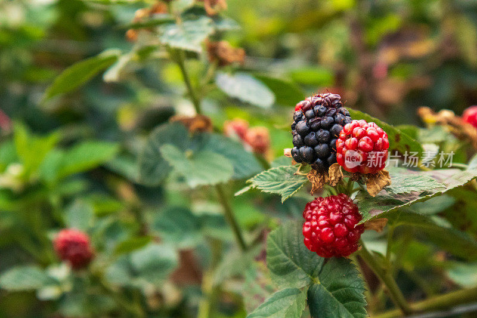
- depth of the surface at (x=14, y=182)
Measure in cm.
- 33.9 centimeters
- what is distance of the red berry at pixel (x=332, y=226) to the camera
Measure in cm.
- 17.1 centimeters
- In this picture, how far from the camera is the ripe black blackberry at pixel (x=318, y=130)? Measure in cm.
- 17.1 centimeters
